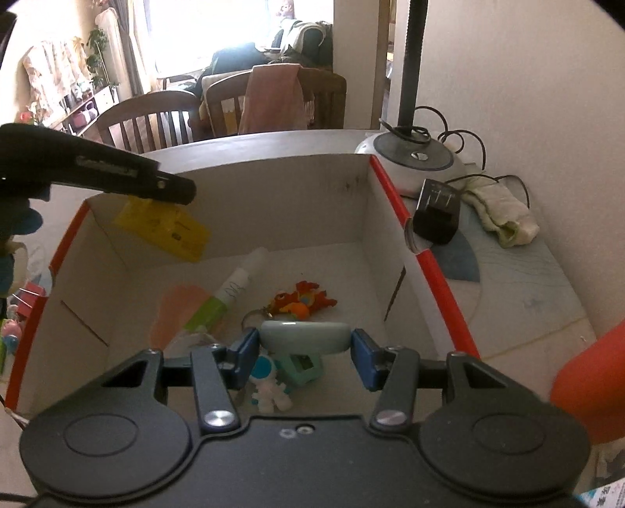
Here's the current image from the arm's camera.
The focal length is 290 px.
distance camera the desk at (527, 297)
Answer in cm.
Depth: 26 centimetres.
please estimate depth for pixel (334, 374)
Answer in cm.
The camera is 22 centimetres from pixel (334, 374).
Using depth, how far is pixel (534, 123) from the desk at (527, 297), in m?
Somewhere around 0.30 metres.
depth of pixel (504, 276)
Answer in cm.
That's 28 centimetres.
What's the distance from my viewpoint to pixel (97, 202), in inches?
Approximately 9 inches.
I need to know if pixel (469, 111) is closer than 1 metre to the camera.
yes
